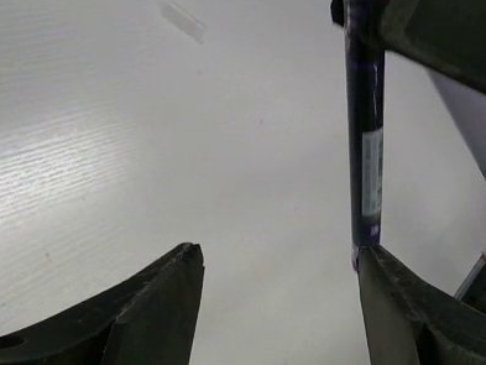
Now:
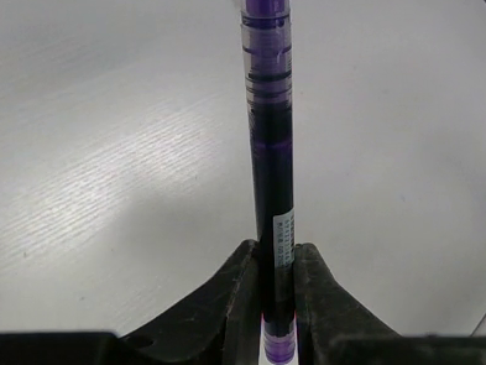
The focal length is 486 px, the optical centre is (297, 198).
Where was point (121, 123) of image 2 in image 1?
[76, 116]
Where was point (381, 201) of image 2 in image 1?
[324, 240]
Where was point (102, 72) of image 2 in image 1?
[62, 58]
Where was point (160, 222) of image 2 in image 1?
[104, 229]
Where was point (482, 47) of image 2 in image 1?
[421, 112]
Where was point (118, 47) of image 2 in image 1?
[83, 36]
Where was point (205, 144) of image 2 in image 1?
[162, 155]
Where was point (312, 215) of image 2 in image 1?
[259, 246]
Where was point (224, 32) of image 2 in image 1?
[194, 46]
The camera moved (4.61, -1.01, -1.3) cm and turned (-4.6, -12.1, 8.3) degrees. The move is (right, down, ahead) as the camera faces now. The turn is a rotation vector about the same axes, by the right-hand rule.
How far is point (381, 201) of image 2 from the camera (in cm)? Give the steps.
Same point in image 1: (324, 240)
Lens distortion: small
Corrected for the turn = (324, 240) rotated by (4.6, 12.1, -8.3) degrees = (432, 190)
Disparity in x = 432 - 381 = 51 px
Pixels from centre = 432 - 297 = 135 px
Depth = (focal length * move right - pixels from centre * move ahead) / disparity = (486 * 4.61 - 135 * (-1.3)) / 51 = (2240.46 - (-175.5)) / 51 = 2415.96 / 51 = 47.4 cm
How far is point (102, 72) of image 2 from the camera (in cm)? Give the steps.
Same point in image 1: (62, 58)
Lens distortion: small
Corrected for the turn = (62, 58) rotated by (4.6, 12.1, -8.3) degrees = (156, 54)
Disparity in x = 156 - 102 = 54 px
Pixels from centre = 156 - 297 = -141 px
Depth = (focal length * move right - pixels from centre * move ahead) / disparity = (486 * 4.61 - (-141) * (-1.3)) / 54 = (2240.46 - 183.3) / 54 = 2057.16 / 54 = 38.1 cm
